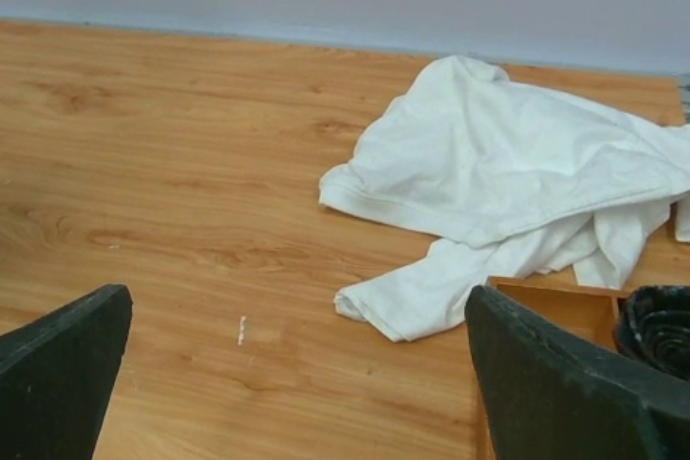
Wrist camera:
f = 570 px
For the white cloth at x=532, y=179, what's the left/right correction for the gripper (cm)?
right by 18.5
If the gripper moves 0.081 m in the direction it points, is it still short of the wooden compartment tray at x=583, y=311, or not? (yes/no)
yes
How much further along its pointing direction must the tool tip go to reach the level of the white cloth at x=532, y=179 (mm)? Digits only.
259
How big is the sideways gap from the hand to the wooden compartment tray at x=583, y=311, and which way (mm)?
right by 200
